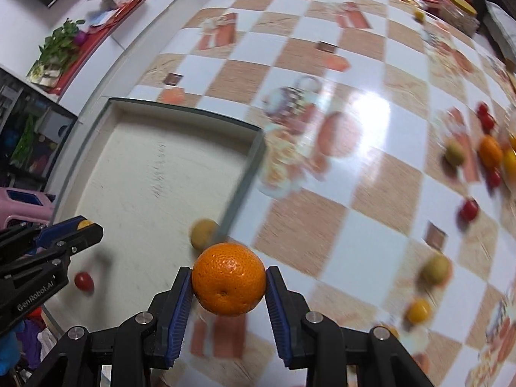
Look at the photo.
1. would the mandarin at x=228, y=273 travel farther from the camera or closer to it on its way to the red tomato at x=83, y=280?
farther
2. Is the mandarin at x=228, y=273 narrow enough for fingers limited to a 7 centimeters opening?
yes
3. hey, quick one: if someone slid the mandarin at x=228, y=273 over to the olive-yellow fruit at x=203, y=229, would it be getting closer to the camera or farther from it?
farther
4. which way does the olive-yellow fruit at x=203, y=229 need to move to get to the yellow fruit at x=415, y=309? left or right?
right
